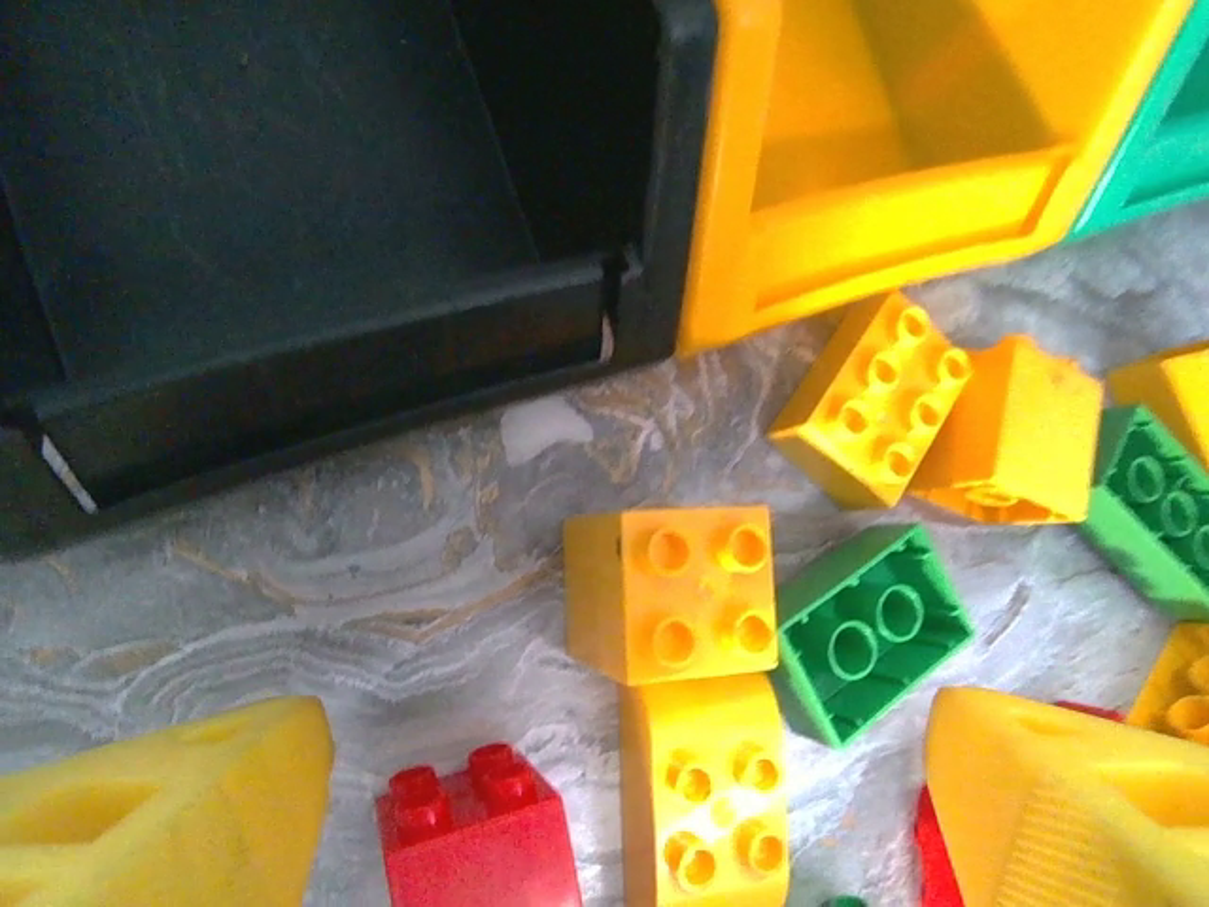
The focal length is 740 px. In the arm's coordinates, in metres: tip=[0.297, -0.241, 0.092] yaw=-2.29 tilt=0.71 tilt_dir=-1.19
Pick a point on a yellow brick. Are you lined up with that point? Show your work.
Yellow brick: pixel (671, 592)
Going straight down, the gripper lands at: (499, 670)
Offset right in the picture ≈ 0.024 m
Offset up in the picture ≈ 0.017 m
Picture right, in the arm's axes = (cos(yaw), sin(yaw)) = (cos(-2.29), sin(-2.29)) = (-0.659, -0.752)
Picture up, in the arm's axes = (-sin(yaw), cos(yaw)) = (0.752, -0.659)
Move = offset right × picture right + offset up × picture up = 0.024 × (-0.659, -0.752) + 0.017 × (0.752, -0.659) = (-0.003, -0.029) m
Goal = tip + move = (0.297, -0.241) + (-0.003, -0.029) = (0.294, -0.270) m
Distance to move = √((-0.003)² + (-0.029)²) = 0.029 m
Lined up (within 0.02 m)? 0.029 ≥ 0.02, so no
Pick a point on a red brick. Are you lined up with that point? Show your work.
Red brick: pixel (475, 822)
Going straight down, the gripper lands at: (499, 670)
Offset right in the picture ≈ -0.010 m
Offset up in the picture ≈ -0.023 m
Picture right, in the arm's axes = (cos(yaw), sin(yaw)) = (cos(-2.29), sin(-2.29)) = (-0.659, -0.752)
Picture up, in the arm's axes = (-sin(yaw), cos(yaw)) = (0.752, -0.659)
Move = offset right × picture right + offset up × picture up = -0.010 × (-0.659, -0.752) + (-0.023) × (0.752, -0.659) = (-0.011, 0.023) m
Goal = tip + move = (0.297, -0.241) + (-0.011, 0.023) = (0.286, -0.218) m
Distance to move = √((-0.011)² + 0.023²) = 0.025 m
Lined up (within 0.02 m)? 0.025 ≥ 0.02, so no
